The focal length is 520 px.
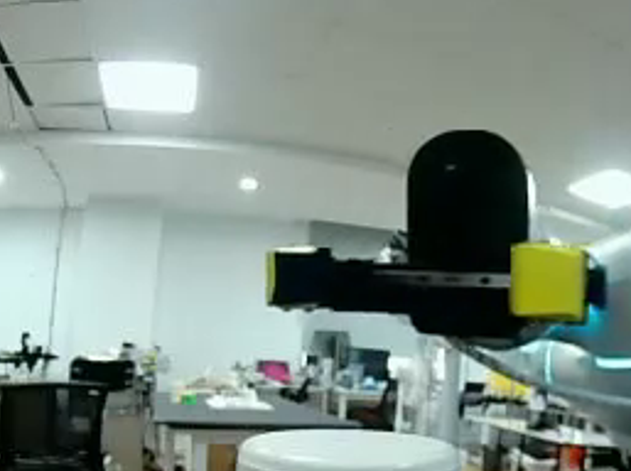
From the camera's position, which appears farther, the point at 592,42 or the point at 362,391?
the point at 362,391

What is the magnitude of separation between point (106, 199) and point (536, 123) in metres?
2.94

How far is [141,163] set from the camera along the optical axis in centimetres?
304.2

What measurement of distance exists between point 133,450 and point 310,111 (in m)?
2.26

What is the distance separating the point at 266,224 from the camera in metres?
4.09

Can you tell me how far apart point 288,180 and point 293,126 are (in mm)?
597

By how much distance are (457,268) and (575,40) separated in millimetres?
2041

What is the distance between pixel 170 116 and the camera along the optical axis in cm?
268.1

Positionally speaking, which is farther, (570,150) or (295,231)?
(295,231)

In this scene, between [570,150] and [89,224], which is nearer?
[570,150]

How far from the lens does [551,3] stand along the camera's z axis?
166.3 centimetres

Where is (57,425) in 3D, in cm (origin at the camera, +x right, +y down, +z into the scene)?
(-88.0, 58.8, 151.4)

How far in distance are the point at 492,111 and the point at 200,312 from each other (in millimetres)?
2461

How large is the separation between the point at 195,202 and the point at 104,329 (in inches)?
44.27

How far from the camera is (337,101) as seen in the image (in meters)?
2.56

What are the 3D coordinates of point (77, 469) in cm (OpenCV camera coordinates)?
(-83.8, 75.8, 152.6)

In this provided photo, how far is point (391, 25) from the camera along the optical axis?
194.9cm

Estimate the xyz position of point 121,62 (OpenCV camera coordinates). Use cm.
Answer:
(-83.5, -81.2, 212.1)

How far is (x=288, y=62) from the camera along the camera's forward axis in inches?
88.23

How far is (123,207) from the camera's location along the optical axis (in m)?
3.72

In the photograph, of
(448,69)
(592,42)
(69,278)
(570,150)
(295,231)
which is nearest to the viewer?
(592,42)

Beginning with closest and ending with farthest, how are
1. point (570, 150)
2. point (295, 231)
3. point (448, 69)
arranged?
1. point (448, 69)
2. point (570, 150)
3. point (295, 231)

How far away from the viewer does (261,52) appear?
2.16 m
